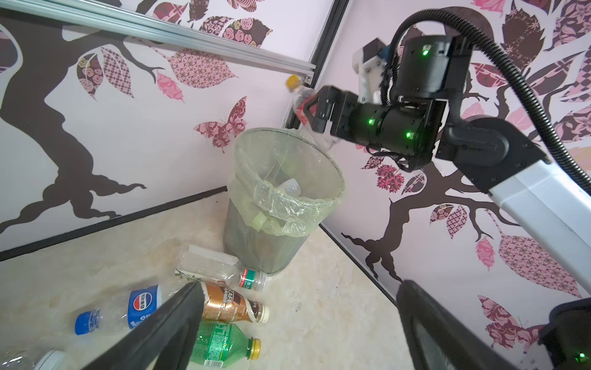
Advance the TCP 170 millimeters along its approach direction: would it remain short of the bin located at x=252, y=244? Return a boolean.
true
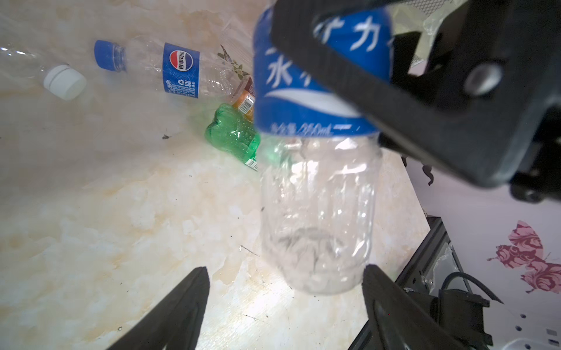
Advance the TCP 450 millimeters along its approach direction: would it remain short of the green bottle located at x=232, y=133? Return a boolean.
false
